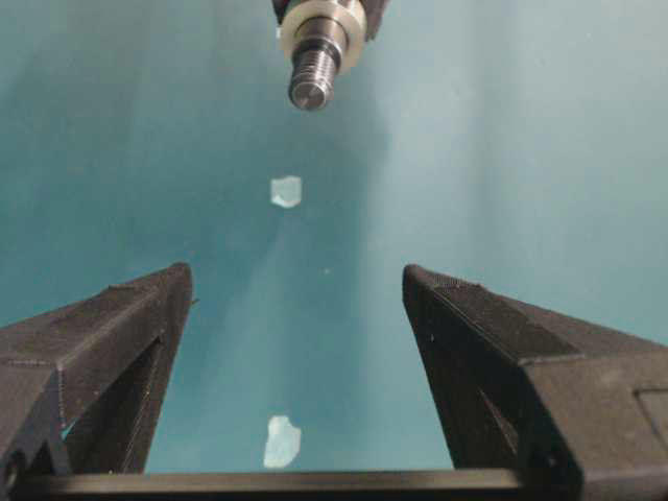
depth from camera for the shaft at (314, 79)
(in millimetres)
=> 157 millimetres
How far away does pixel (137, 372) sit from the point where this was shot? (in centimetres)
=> 12.9 centimetres
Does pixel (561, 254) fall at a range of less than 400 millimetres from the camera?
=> Yes
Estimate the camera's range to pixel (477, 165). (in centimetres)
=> 26.4 centimetres
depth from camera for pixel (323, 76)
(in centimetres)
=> 15.9 centimetres
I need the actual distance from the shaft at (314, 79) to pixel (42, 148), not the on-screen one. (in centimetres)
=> 13.9 centimetres
